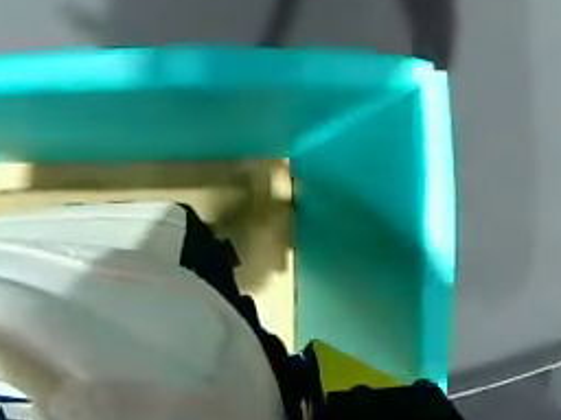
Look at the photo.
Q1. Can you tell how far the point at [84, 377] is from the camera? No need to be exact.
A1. 7 cm

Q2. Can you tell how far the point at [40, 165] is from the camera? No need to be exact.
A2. 21 cm

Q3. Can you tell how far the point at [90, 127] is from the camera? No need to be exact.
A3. 13 cm

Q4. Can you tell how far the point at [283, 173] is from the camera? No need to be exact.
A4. 23 cm

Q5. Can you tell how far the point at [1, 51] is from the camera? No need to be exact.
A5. 20 cm

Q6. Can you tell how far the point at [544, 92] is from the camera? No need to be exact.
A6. 27 cm

